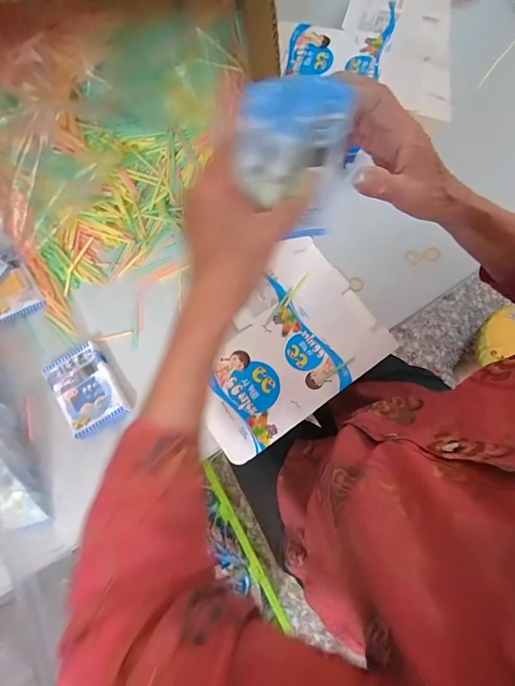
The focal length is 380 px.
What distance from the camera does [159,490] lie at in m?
0.225

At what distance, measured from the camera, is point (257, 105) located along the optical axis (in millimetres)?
225

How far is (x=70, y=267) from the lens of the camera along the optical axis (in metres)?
0.539

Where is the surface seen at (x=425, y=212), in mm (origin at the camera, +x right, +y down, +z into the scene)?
(147, -112, 317)

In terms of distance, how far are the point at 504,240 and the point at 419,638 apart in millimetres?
346

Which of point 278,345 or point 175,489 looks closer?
point 175,489

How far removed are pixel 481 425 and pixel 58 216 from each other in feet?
1.874

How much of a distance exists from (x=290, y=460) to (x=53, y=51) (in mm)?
633

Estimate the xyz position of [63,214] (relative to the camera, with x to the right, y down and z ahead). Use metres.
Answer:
(-0.262, -0.175, 0.544)

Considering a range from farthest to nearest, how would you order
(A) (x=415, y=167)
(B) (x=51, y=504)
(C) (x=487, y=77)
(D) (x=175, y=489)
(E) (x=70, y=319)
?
1. (C) (x=487, y=77)
2. (E) (x=70, y=319)
3. (B) (x=51, y=504)
4. (A) (x=415, y=167)
5. (D) (x=175, y=489)

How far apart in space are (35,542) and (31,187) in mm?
455

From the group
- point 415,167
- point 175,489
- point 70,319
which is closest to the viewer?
point 175,489

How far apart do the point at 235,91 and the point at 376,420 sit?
0.446 metres

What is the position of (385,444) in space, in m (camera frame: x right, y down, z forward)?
(0.114, 0.090, 0.319)

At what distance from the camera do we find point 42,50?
507 millimetres

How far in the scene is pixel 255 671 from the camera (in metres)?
0.159

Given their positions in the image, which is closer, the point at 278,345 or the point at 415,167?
the point at 415,167

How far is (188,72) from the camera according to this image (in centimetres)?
47.8

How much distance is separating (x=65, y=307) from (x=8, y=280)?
8.2 centimetres

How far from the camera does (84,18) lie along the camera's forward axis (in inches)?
19.97

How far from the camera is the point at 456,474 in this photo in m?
0.245

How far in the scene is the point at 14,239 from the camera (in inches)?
21.61
